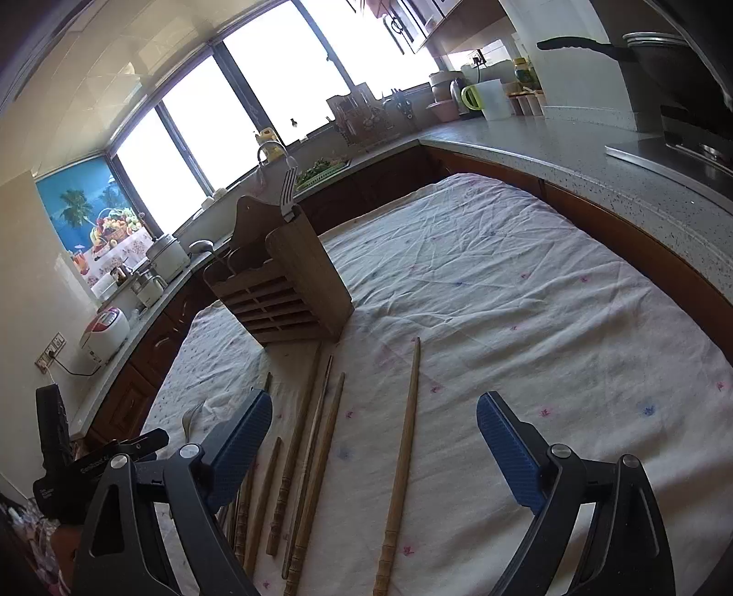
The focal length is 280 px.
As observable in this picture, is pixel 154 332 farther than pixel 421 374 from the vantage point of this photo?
Yes

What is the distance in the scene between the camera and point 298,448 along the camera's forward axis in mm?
219

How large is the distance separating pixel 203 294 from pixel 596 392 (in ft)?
5.696

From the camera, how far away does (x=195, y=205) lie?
1.832 meters

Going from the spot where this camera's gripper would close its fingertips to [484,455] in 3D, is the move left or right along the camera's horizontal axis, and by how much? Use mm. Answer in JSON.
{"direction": "right", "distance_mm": 69}

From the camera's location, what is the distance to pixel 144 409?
836 mm

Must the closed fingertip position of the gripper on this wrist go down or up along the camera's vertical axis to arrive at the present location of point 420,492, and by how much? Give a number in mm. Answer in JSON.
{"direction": "down", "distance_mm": 75}

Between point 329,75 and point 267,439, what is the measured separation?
2.074 metres

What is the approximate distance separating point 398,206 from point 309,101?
1607 millimetres

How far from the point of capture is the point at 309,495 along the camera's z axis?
0.575ft

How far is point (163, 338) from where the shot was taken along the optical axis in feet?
3.535

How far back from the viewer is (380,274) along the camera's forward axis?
37.5cm

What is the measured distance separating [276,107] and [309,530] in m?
2.153

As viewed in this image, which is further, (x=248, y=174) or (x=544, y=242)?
(x=248, y=174)

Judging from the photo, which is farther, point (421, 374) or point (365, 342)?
point (365, 342)

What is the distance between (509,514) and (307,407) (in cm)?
19.6

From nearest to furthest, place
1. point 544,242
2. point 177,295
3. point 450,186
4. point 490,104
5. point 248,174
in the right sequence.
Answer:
point 544,242 → point 450,186 → point 490,104 → point 177,295 → point 248,174

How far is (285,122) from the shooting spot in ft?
5.078

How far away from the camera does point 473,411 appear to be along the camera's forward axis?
17.7cm

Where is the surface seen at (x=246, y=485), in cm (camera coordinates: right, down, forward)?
(-11.4, 15.4, 20.3)

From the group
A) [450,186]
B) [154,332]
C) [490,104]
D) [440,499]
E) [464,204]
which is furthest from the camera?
[154,332]

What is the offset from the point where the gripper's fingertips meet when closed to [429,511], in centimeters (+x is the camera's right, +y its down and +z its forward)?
(3.3, 8.2, 0.9)

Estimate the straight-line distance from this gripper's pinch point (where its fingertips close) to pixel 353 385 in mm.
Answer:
124

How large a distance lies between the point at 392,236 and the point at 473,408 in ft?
1.119

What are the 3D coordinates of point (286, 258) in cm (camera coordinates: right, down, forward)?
(-8.2, -5.4, 25.7)

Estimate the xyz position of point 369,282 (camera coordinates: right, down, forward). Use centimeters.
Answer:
(-0.5, -4.3, 37.2)

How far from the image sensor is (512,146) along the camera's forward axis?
0.423m
